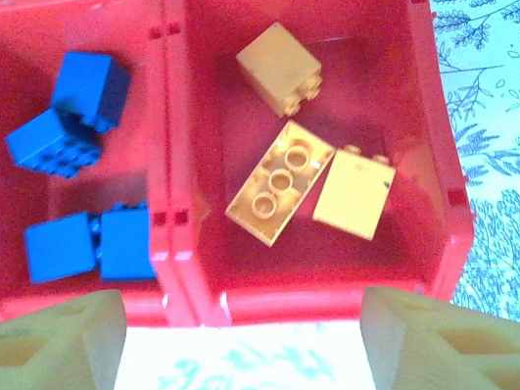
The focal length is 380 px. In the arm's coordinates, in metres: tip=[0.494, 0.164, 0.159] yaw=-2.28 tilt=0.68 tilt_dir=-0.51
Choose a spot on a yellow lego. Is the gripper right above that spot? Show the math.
Yellow lego: at (278, 66)
Where the gripper would land: (274, 277)
Offset right in the image ≈ 0.007 m
Offset up in the image ≈ 0.115 m
Image right, in the arm's axes = (cos(yaw), sin(yaw)) = (cos(-2.28), sin(-2.28)) = (-0.651, -0.759)
Image up, in the arm's axes = (-sin(yaw), cos(yaw)) = (0.759, -0.651)
Move = offset right × image right + offset up × image up = 0.007 × (-0.651, -0.759) + 0.115 × (0.759, -0.651) = (0.083, -0.080) m
New position = tip + move = (0.494, 0.164) + (0.083, -0.080) = (0.577, 0.084) m
Length of the move = √(0.083² + (-0.080)²) = 0.115 m
Lined up (within 0.02 m)? 0.115 ≥ 0.02, so no
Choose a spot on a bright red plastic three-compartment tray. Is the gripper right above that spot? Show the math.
Bright red plastic three-compartment tray: at (193, 134)
Where the gripper would land: (274, 277)
Offset right in the image ≈ -0.031 m
Offset up in the image ≈ 0.065 m
Image right, in the arm's axes = (cos(yaw), sin(yaw)) = (cos(-2.28), sin(-2.28)) = (-0.651, -0.759)
Image up, in the arm's axes = (-sin(yaw), cos(yaw)) = (0.759, -0.651)
Move = offset right × image right + offset up × image up = -0.031 × (-0.651, -0.759) + 0.065 × (0.759, -0.651) = (0.070, -0.019) m
New position = tip + move = (0.494, 0.164) + (0.070, -0.019) = (0.564, 0.145) m
Length of the move = √(0.070² + (-0.019)²) = 0.073 m
Lined up (within 0.02 m)? 0.073 ≥ 0.02, so no
